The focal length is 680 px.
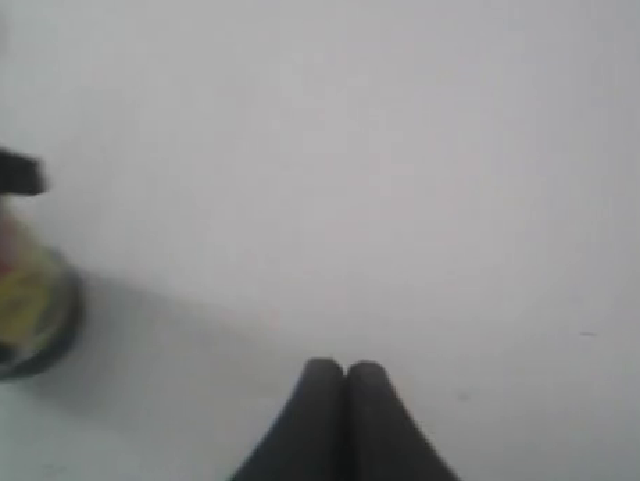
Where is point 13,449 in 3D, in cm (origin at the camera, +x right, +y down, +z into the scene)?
(-13.3, 9.1, 30.6)

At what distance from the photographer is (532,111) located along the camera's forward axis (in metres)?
0.391

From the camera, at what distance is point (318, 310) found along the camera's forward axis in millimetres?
338

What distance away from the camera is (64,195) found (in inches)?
13.62

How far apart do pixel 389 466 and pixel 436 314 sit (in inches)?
10.40

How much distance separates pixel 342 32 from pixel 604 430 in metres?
0.256

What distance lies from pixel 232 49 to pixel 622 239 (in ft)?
0.784

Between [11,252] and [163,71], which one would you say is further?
[163,71]

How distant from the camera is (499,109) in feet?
1.277

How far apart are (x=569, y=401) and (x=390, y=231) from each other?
122 millimetres

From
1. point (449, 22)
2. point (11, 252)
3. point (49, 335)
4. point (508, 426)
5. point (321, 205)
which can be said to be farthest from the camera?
point (449, 22)

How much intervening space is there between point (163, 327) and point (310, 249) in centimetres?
8.1

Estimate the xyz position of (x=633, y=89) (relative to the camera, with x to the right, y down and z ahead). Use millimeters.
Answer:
(187, -90, 404)

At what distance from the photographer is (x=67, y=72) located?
0.369m

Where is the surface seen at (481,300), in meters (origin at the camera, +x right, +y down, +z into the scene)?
(0.082, 0.031, 0.347)

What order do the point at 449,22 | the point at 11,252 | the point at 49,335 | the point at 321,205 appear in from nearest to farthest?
the point at 11,252
the point at 49,335
the point at 321,205
the point at 449,22

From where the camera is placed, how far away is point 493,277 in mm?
352

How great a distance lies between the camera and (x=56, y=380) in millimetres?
317

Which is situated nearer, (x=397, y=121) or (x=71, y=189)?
(x=71, y=189)

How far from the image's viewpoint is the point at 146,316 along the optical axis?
32.9cm

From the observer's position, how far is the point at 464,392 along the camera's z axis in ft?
1.084

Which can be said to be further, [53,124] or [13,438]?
[53,124]

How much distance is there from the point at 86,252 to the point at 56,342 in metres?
0.053
